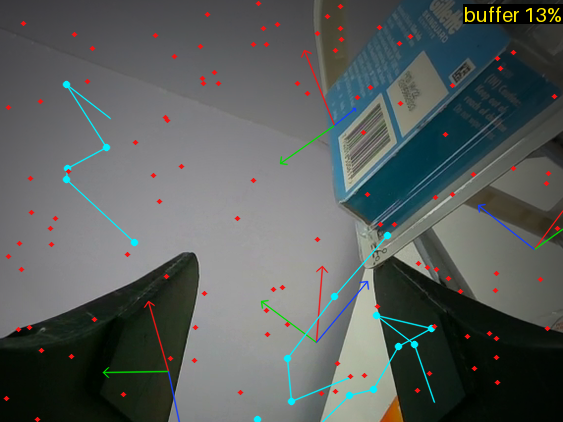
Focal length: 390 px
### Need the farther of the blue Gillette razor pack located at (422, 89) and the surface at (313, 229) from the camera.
surface at (313, 229)

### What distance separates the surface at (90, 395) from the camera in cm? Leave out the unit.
7.2

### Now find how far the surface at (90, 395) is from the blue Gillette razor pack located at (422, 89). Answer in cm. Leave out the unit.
11.1

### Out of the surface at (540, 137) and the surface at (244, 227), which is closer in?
surface at (540, 137)

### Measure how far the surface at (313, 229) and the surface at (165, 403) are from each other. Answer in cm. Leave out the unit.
71.9

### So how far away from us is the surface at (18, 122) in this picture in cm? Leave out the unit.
64.8

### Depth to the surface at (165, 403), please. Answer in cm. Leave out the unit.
11.2

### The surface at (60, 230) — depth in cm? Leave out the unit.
67.2

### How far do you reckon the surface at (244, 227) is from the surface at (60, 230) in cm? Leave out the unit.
32.6

